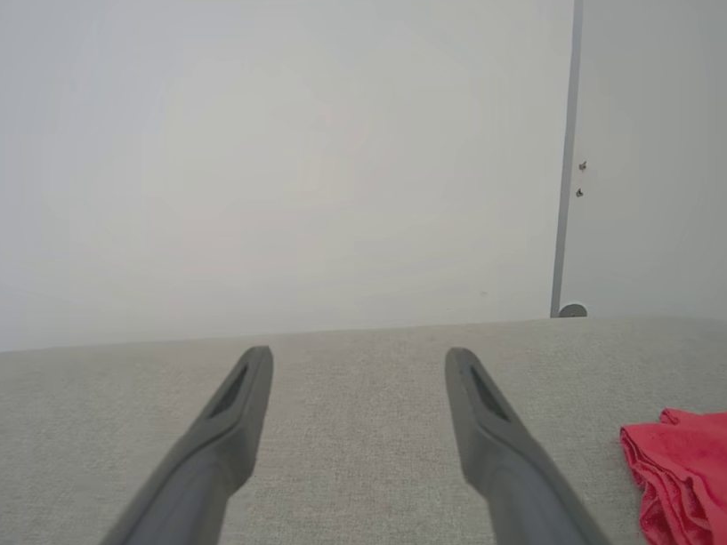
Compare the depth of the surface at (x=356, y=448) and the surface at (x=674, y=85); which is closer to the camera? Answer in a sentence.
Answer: Of the surface at (x=356, y=448) and the surface at (x=674, y=85), nearest the camera position is the surface at (x=356, y=448).
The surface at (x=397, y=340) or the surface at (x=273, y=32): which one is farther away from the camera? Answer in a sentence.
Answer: Of the surface at (x=397, y=340) and the surface at (x=273, y=32), the more remote from the camera is the surface at (x=273, y=32).
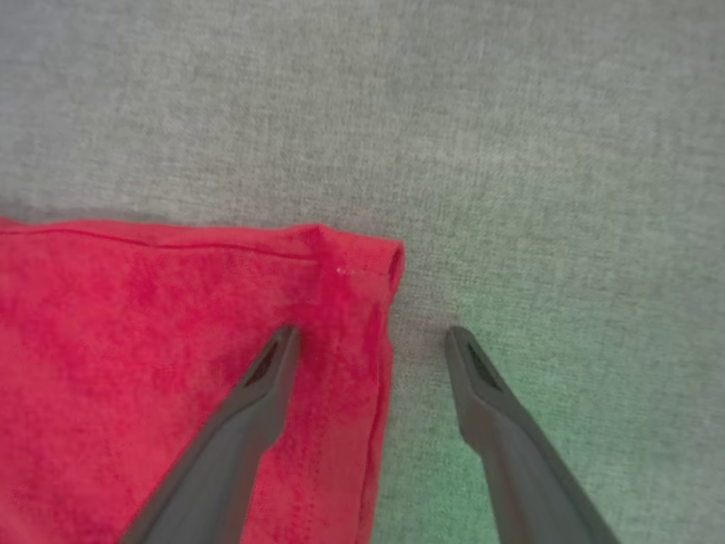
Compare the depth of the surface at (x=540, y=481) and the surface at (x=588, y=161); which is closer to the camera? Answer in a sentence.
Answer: Of the surface at (x=540, y=481) and the surface at (x=588, y=161), nearest the camera position is the surface at (x=540, y=481).
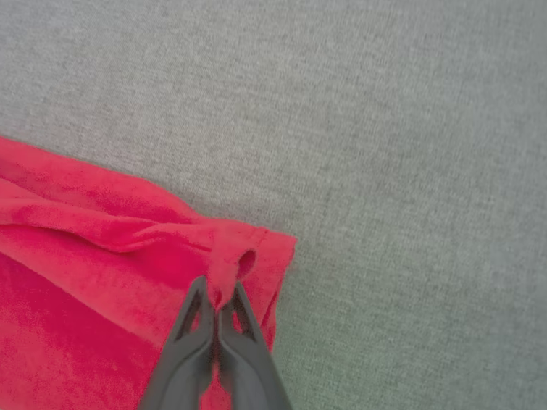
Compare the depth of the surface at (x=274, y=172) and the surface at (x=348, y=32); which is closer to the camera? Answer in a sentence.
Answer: Of the surface at (x=274, y=172) and the surface at (x=348, y=32), nearest the camera position is the surface at (x=274, y=172).
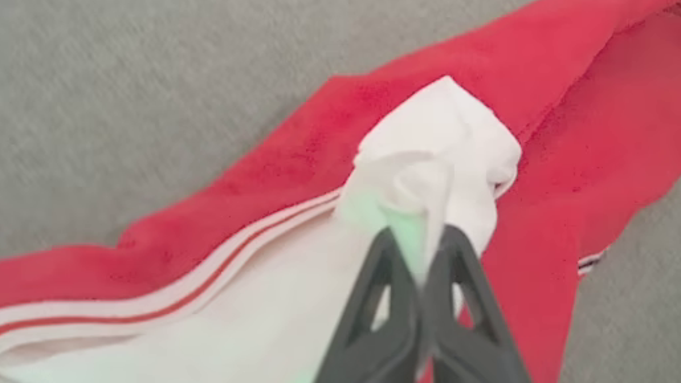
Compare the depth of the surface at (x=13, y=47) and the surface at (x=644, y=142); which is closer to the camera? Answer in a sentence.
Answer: Of the surface at (x=13, y=47) and the surface at (x=644, y=142), nearest the camera position is the surface at (x=13, y=47).
